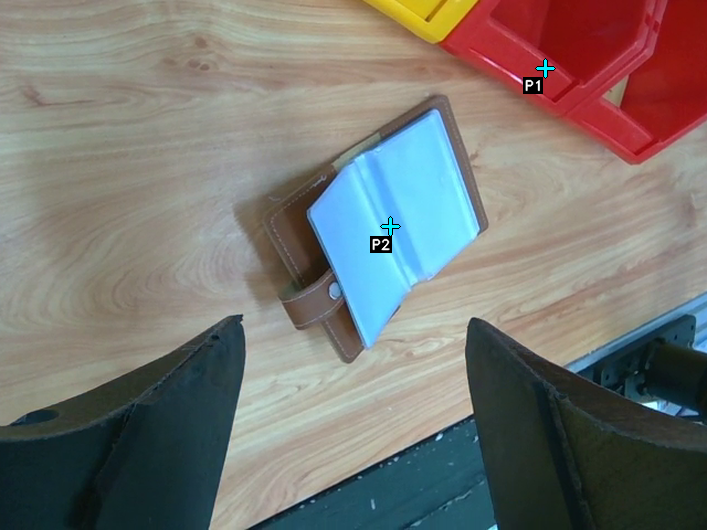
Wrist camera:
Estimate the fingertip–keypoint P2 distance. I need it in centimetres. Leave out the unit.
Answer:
15.6
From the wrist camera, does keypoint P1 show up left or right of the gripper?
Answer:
right
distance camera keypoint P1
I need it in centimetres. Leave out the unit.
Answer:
30.4
